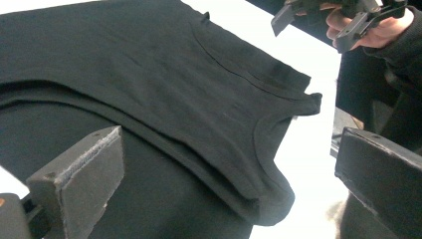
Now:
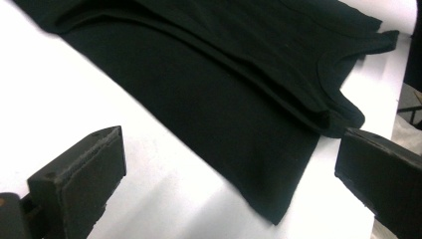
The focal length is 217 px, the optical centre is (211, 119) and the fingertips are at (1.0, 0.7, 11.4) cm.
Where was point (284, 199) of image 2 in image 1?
out of view
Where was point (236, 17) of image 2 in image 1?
[173, 87]
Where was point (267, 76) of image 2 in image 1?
[201, 156]
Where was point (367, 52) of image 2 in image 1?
[298, 114]
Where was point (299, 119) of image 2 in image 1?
[232, 207]
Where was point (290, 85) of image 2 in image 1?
[224, 165]
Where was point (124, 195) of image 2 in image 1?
out of view
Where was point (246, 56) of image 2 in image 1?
[181, 133]
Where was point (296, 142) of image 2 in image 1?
[230, 232]
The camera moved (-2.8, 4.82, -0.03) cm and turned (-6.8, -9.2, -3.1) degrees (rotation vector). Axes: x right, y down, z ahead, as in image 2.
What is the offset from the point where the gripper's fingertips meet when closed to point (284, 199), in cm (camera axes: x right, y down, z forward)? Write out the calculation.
Same point in image 1: out of view, so can't triangulate
Depth ~ 13.7 cm
Right of the camera = (x - centre x) * depth / focal length = (284 - 211) * 13.7 / 217 = 4.6 cm
Down from the camera = (y - centre y) * depth / focal length = (199 - 119) * 13.7 / 217 = 5.1 cm
From the fingertips = (right, down, depth) - fingertips = (4.6, 5.1, 13.7) - (1.0, 0.7, 11.4) = (3.6, 4.4, 2.3) cm
Between the fingers? no
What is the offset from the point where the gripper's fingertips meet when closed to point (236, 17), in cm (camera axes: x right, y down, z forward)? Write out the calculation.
Same point in image 1: (173, 87)
Lens distortion: small
Corrected for the turn = (173, 87) rotated by (6.8, 9.2, 3.1) degrees = (210, 60)
Disparity in y = 60 - 17 = 43 px
Pixels from centre = 60 - 119 = -59 px
Depth = (focal length * move down - pixels from centre * move ahead) / disparity = (217 * 4.82 - (-59) * (-0.03)) / 43 = (1045.94 - 1.77) / 43 = 1044.17 / 43 = 24.3 cm
Right of the camera ~ 2.9 cm
Down from the camera ~ -11.6 cm
From the fingertips = (right, down, depth) - fingertips = (2.9, -11.6, 24.3) - (1.0, 0.7, 11.4) = (1.9, -12.3, 12.9) cm
Between the fingers? no
